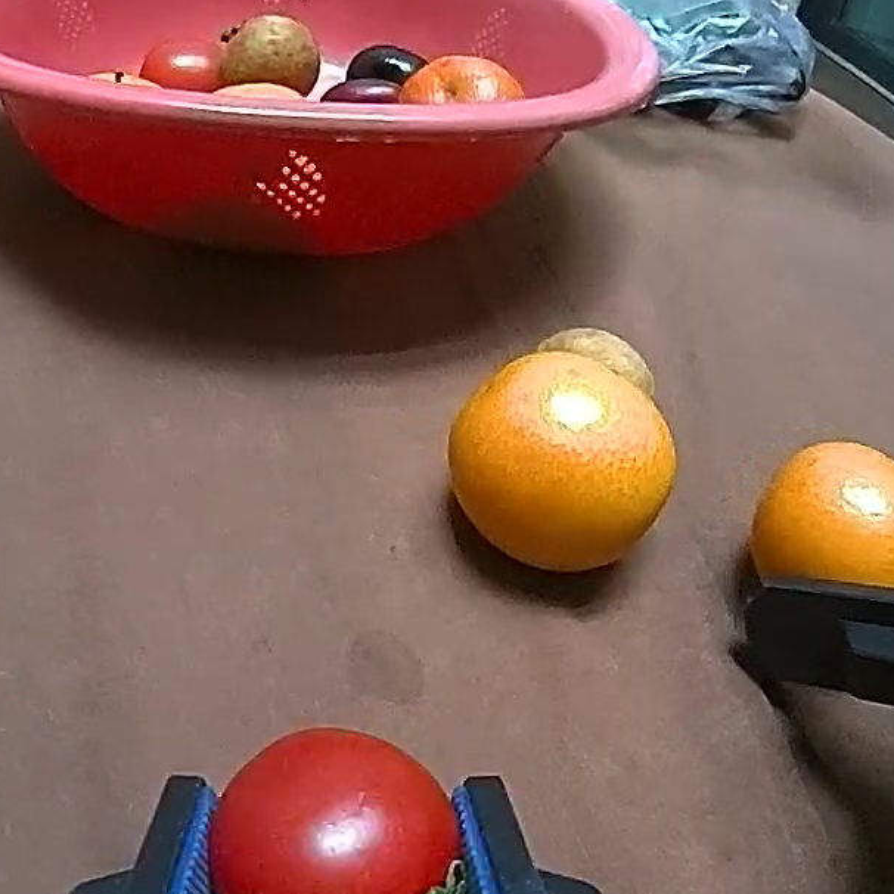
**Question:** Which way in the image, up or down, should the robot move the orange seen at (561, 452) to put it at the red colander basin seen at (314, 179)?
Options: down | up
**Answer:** up

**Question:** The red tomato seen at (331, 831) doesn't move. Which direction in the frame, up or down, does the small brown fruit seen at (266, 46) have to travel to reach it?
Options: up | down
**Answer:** down

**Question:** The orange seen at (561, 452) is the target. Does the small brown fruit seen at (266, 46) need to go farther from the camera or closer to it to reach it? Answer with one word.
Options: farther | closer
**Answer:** closer

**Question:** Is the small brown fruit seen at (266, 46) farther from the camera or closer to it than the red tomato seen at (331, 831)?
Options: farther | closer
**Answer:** farther

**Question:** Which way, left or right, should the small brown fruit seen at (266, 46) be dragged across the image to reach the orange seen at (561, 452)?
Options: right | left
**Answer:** right

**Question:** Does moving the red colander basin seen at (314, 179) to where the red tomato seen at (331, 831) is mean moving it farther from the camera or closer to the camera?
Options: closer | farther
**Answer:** closer

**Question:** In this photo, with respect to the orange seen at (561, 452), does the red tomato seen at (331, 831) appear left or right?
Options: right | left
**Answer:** left

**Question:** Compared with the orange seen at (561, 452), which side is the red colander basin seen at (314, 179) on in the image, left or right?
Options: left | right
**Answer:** left

